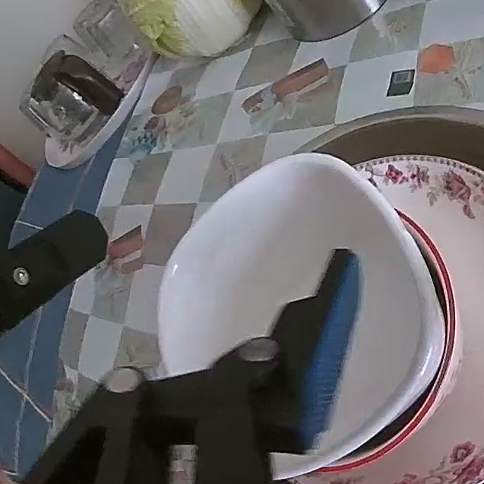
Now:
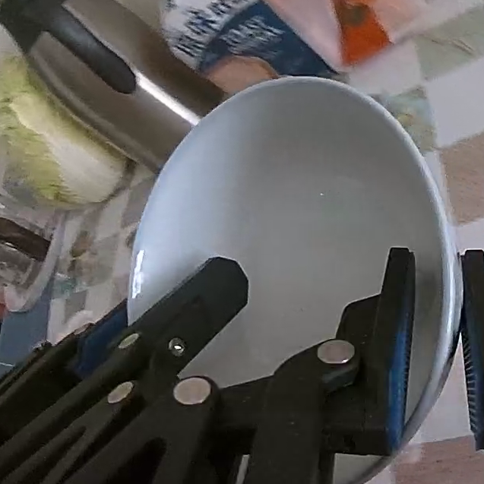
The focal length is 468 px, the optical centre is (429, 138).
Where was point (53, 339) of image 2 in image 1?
[106, 205]
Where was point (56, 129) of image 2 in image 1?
out of view
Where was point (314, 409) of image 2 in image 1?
on the gripper
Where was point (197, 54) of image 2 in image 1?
out of view
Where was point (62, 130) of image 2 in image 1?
out of view
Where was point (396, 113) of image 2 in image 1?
out of view
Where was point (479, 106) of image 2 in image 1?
out of view
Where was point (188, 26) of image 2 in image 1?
out of view
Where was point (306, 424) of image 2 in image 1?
on the gripper
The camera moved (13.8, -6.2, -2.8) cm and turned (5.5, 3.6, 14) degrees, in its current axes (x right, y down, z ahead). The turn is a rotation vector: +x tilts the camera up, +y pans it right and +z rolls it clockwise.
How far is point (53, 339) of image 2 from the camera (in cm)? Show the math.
Same point in image 1: (106, 205)
Lens distortion: too large to triangulate
Depth by eye ≈ 41.8 cm
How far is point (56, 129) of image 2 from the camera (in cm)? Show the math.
Same point in image 1: out of view, so can't triangulate
Depth by eye ≈ 40.0 cm
